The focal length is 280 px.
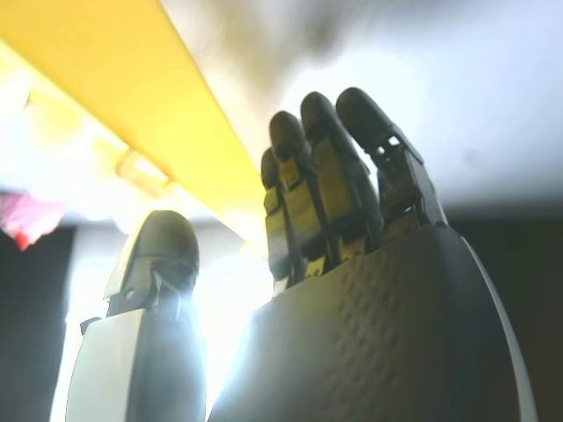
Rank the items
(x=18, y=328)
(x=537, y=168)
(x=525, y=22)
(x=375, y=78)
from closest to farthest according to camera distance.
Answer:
(x=525, y=22), (x=375, y=78), (x=537, y=168), (x=18, y=328)

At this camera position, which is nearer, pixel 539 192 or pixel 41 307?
pixel 539 192

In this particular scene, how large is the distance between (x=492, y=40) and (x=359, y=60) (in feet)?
0.188

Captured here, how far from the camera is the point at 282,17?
0.117 metres

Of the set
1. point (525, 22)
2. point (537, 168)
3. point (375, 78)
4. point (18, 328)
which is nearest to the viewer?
point (525, 22)

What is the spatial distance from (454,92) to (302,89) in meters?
0.083

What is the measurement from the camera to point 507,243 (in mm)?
387

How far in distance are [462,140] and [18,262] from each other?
2.162ft

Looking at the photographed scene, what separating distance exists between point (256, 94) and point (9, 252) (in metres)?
0.575

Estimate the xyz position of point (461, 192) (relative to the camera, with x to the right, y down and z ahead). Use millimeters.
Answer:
(171, -27, 298)

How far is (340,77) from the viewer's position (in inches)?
5.82

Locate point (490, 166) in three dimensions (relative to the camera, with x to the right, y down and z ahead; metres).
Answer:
(0.160, -0.044, 0.237)

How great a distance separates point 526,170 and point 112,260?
0.562 meters

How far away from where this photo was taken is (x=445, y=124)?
0.184m

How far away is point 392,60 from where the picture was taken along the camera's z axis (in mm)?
135

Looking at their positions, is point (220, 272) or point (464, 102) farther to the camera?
point (220, 272)

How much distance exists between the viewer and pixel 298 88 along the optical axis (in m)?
0.157

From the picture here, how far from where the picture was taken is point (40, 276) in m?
0.472

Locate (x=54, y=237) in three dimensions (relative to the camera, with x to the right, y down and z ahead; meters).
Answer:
(-0.428, 0.033, 0.493)

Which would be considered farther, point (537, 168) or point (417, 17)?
point (537, 168)

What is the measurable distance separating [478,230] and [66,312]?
2.133 ft

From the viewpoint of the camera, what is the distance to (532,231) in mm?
382

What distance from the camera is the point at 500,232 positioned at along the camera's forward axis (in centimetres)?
39.2
